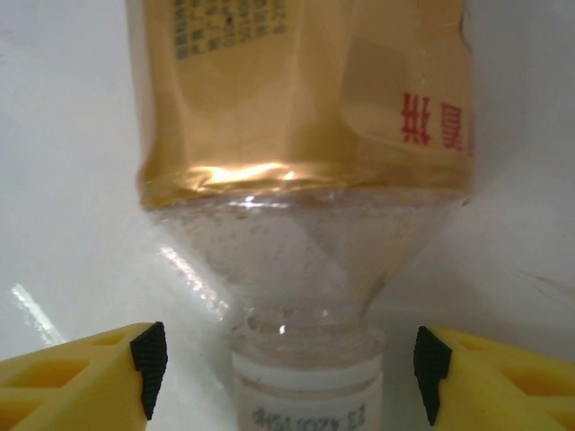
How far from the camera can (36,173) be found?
141 millimetres

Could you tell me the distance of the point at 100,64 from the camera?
0.135m

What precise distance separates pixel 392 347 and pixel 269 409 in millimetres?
49

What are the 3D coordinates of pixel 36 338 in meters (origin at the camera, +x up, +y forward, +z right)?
(-0.047, 0.135, -0.096)

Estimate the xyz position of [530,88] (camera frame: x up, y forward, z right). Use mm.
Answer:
(34, 92, 65)

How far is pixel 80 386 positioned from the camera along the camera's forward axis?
0.060 meters

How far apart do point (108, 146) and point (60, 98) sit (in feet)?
0.109

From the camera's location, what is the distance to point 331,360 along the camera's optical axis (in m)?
0.061

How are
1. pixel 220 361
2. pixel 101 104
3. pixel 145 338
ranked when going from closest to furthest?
1. pixel 145 338
2. pixel 220 361
3. pixel 101 104

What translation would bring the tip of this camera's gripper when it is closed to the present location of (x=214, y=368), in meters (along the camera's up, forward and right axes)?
(-0.015, 0.018, -0.024)

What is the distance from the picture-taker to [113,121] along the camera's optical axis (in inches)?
5.17

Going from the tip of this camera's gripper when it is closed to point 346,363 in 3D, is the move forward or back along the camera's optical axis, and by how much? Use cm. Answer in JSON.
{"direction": "back", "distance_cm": 3.3}

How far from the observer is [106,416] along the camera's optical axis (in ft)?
0.218

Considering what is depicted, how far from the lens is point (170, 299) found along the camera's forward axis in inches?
4.68

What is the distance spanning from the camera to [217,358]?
112mm

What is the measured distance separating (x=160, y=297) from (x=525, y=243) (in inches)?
4.35

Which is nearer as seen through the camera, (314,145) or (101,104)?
(314,145)

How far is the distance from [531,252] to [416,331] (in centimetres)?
3.6

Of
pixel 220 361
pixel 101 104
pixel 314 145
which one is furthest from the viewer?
pixel 101 104

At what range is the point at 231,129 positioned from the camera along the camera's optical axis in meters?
0.047

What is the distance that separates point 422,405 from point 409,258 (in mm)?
40

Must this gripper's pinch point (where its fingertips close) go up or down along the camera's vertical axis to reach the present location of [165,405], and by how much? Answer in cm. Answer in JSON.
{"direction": "down", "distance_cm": 3.0}

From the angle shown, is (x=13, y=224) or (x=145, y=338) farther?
(x=13, y=224)

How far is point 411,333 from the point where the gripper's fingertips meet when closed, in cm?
3.3

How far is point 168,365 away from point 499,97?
0.129m

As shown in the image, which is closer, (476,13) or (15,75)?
(476,13)

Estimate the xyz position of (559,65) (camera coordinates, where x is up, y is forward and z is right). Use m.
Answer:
(0.039, 0.091, 0.071)
